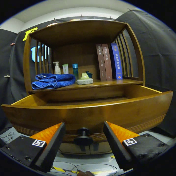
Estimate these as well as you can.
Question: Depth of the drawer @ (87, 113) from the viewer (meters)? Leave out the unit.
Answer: 0.136

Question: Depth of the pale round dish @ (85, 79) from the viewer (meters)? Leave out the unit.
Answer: 0.356

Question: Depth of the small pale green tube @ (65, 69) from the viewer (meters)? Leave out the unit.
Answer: 0.542

